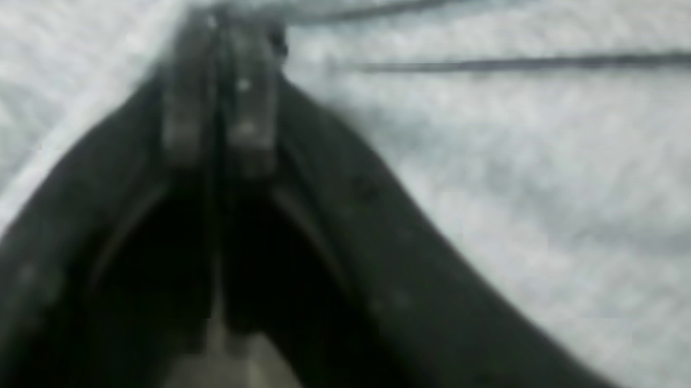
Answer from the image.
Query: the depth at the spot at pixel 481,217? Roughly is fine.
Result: Around 5 inches.
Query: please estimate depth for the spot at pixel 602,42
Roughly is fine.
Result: Approximately 5 inches.
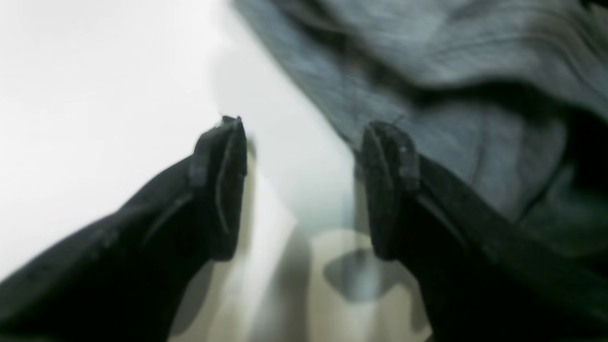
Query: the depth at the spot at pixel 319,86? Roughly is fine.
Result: Around 5 inches.
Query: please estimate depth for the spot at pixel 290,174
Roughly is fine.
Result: Approximately 5 inches.
